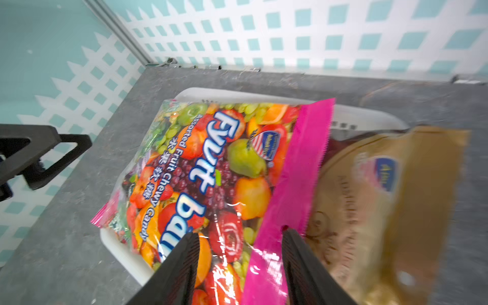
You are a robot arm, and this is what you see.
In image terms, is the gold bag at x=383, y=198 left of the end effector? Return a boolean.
false

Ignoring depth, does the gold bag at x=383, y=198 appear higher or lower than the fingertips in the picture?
higher

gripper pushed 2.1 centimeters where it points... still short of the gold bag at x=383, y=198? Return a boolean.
true

